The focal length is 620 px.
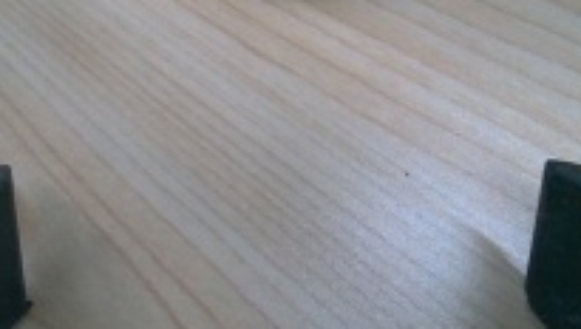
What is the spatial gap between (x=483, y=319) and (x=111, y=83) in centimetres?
7.8

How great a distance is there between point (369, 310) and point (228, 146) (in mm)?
38

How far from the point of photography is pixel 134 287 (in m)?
0.099

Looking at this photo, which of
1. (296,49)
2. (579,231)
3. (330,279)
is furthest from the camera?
(296,49)

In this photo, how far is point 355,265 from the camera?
10.5 cm

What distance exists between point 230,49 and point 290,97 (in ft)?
0.053

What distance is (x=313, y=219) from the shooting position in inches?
4.26

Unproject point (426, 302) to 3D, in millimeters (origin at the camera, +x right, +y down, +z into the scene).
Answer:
(22, 22, 104)

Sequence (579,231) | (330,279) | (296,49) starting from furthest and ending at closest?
(296,49), (330,279), (579,231)

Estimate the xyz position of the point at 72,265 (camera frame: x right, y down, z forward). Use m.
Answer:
(-0.036, 0.017, 0.100)

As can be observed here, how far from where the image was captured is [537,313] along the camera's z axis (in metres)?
0.103

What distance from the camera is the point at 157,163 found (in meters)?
0.110

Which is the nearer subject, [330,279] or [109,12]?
[330,279]

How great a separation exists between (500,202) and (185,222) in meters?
0.055

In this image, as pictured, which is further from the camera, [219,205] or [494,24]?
[494,24]

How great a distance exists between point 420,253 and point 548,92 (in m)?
0.044

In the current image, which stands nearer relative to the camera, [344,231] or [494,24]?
[344,231]

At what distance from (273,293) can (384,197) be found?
0.027 metres

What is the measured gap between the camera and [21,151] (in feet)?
0.355

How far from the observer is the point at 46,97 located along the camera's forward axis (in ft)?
0.374

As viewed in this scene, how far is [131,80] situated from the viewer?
117 millimetres

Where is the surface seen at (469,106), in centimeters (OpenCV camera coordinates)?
(3.4, -1.1, 12.2)

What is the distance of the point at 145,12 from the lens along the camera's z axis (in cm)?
12.5
